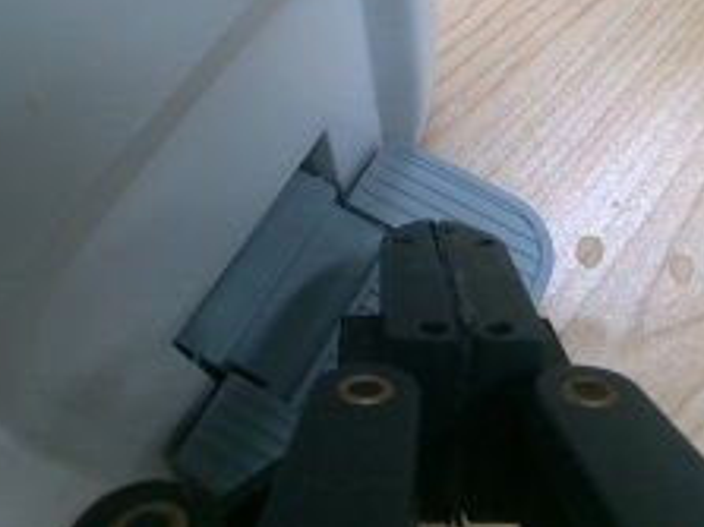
Give the 3D distance separating the spot at [569, 77] and the spot at [547, 118].
Answer: about 1.2 cm
How do the spot at [569, 77] and the spot at [361, 17] compare, which is closer to the camera?
Answer: the spot at [361, 17]
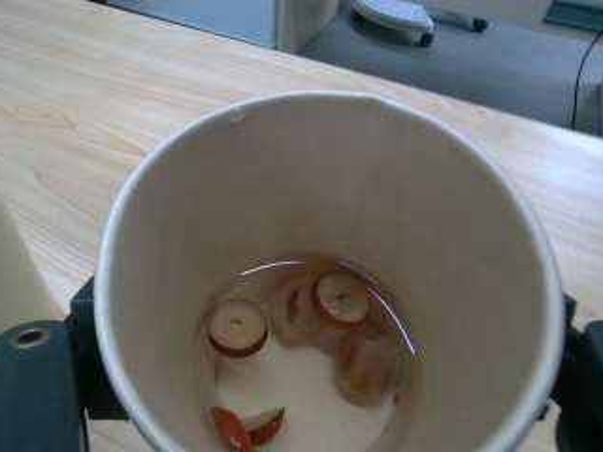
Give the 3D distance separating the spot at [551, 283] and the spot at [600, 91].
Answer: about 193.8 cm
How do the spot at [406, 78] and the spot at [551, 283] compare, which is closer to the camera?
Answer: the spot at [551, 283]
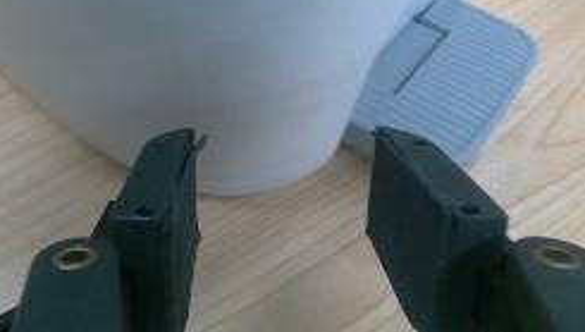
Give the 3D distance separating the spot at [292, 120] and the spot at [526, 199].
Answer: about 8.9 cm
How do the spot at [526, 199] and the spot at [533, 244] compare, which is closer to the camera?
Answer: the spot at [533, 244]
